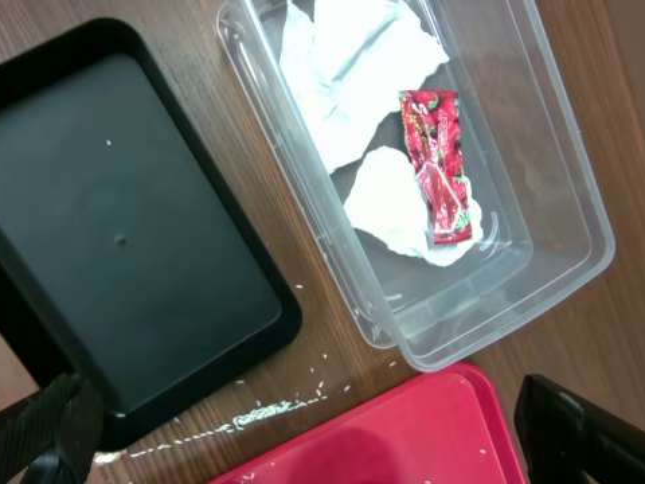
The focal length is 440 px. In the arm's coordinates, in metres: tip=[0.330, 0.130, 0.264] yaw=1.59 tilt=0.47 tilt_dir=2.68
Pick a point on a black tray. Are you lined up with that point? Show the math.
Black tray: pixel (46, 166)
Going straight down, the gripper lands at: (232, 268)
Gap right in the picture ≈ -0.139 m
Gap up in the picture ≈ 0.080 m
Picture right, in the arm's axes = (cos(yaw), sin(yaw)) = (cos(1.59), sin(1.59)) = (-0.019, 1.000)
Picture up, in the arm's axes = (-sin(yaw), cos(yaw)) = (-1.000, -0.019)
Move = gap right × picture right + gap up × picture up = -0.139 × (-0.019, 1.000) + 0.080 × (-1.000, -0.019) = (-0.077, -0.141) m
New position = tip + move = (0.330, 0.130) + (-0.077, -0.141) = (0.253, -0.011) m
Length of the move = √((-0.077)² + (-0.141)²) = 0.161 m
Lined up (within 0.02 m)? 0.161 ≥ 0.02, so no
